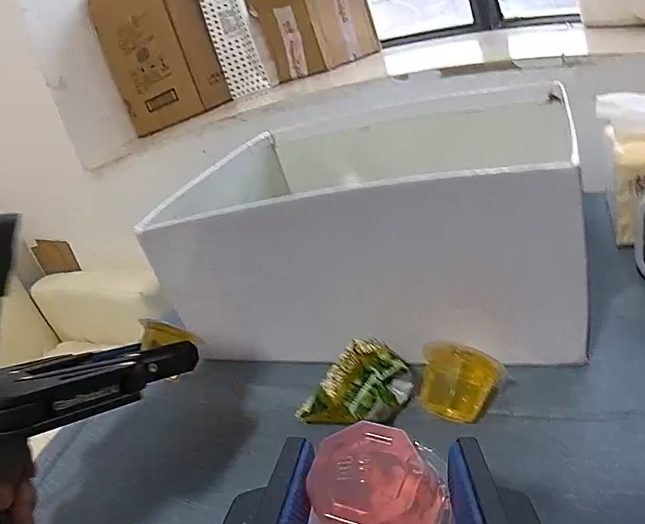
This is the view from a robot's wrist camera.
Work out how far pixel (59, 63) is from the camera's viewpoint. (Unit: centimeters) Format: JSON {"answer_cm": 84.4}
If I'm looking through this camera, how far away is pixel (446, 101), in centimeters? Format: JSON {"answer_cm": 38.1}
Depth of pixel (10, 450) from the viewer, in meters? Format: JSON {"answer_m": 0.166}
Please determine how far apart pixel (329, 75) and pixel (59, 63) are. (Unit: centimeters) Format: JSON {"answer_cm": 59.3}
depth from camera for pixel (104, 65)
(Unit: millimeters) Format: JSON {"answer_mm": 938}
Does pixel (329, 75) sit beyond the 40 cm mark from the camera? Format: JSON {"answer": true}
